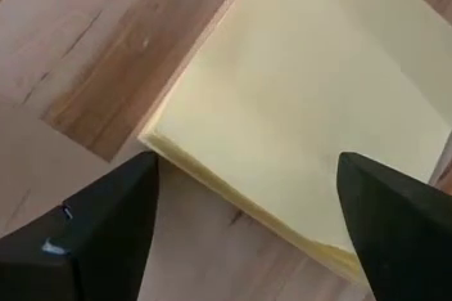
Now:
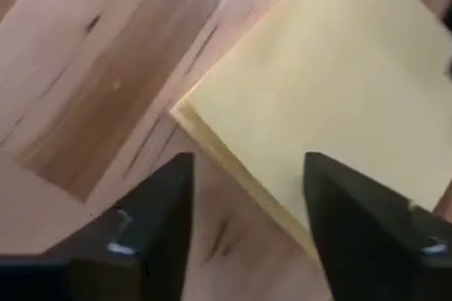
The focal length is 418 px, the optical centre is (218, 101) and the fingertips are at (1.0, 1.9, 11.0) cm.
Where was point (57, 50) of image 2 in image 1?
[83, 3]
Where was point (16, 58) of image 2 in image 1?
[40, 10]
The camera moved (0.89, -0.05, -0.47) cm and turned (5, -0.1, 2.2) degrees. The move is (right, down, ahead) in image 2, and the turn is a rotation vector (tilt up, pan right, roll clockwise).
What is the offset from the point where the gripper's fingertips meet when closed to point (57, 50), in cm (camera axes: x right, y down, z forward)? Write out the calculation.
Match in image 1: (83, 3)
Lens distortion: small
Without the rotation = (83, 3) rotated by (-5, 0.1, -2.2) degrees = (83, 46)
Parallax in x = 83 − 57 = 26 px
Pixels from centre = 83 − 218 = -135 px
Depth = (focal length × move right − pixels from centre × move ahead) / parallax = (418 × 0.89 − (-135) × (-0.47)) / 26 = (372.02 − 63.45) / 26 = 308.57 / 26 = 11.9 cm
Right of the camera = (x − centre x) × depth / focal length = (57 − 218) × 11.9 / 418 = -4.6 cm
Down from the camera = (y − centre y) × depth / focal length = (50 − 101) × 11.9 / 418 = -1.5 cm
From the fingertips = (right, down, depth) − fingertips = (-4.6, -1.5, 11.9) − (1.0, 1.9, 11.0) = (-5.6, -3.4, 0.9) cm
Between the fingers? no
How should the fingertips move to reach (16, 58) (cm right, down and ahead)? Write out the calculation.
Match in image 1: (40, 10)
Lens distortion: small
Without the rotation = (40, 10) rotated by (-5, 0.1, -2.2) degrees = (41, 54)
Parallax in x = 41 − 16 = 25 px
Pixels from centre = 41 − 218 = -177 px
Depth = (focal length × move right − pixels from centre × move ahead) / parallax = (418 × 0.89 − (-177) × (-0.47)) / 25 = (372.02 − 83.19) / 25 = 288.83 / 25 = 11.6 cm
Right of the camera = (x − centre x) × depth / focal length = (16 − 218) × 11.6 / 418 = -5.6 cm
Down from the camera = (y − centre y) × depth / focal length = (58 − 101) × 11.6 / 418 = -1.2 cm
From the fingertips = (right, down, depth) − fingertips = (-5.6, -1.2, 11.6) − (1.0, 1.9, 11.0) = (-6.6, -3.1, 0.6) cm
Between the fingers? no
